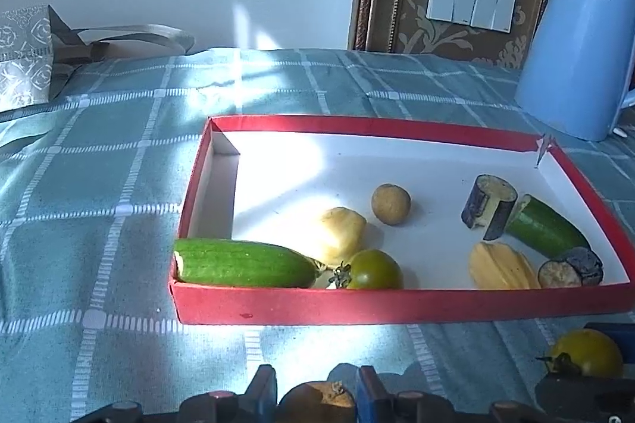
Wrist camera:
If I add a logo on one half, which half keeps it off the cucumber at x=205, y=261, left or right? Answer: right
Does the left half of the photo contain less or more of the cucumber than the right half? Answer: more
Switching sharp focus from the blue kettle to the cucumber, should the focus distance move farther or nearer? Answer: nearer
In a depth image where larger numbers mean farther from the camera, which would have the smaller value, the cucumber or the blue kettle? Answer: the cucumber
Would turning the camera right swing it away from or toward the blue kettle? Answer: toward
Which way should the camera turn, right or left, for the blue kettle to leave the frame before whatever is at the centre of the current view does? Answer: left
